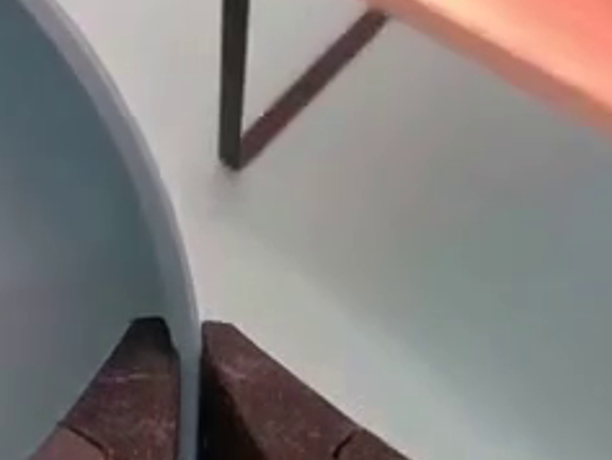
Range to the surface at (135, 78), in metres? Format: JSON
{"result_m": 0.402}
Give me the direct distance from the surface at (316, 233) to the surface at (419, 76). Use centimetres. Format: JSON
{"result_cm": 10.3}
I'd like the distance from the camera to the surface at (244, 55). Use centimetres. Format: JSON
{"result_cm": 31.2}
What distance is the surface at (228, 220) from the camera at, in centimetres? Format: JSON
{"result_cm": 37.2}
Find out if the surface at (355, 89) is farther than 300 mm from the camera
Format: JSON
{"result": true}
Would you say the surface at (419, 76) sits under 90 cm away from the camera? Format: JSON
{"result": true}
